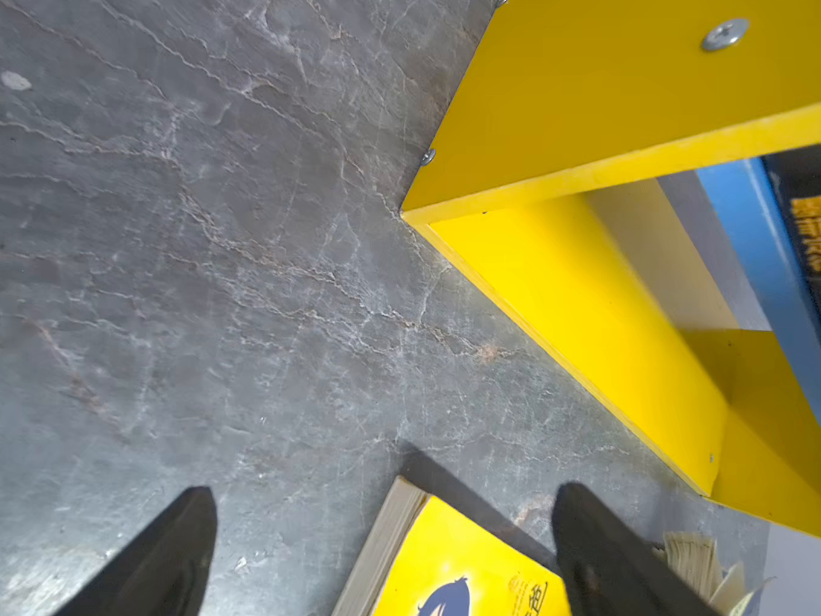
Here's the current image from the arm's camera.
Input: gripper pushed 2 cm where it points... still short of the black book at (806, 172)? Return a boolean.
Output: true
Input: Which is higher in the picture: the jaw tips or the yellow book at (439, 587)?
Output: the jaw tips
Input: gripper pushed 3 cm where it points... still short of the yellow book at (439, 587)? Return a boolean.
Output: true
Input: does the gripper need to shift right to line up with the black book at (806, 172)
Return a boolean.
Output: true
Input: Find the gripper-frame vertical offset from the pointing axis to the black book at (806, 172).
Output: up by 6.1 cm
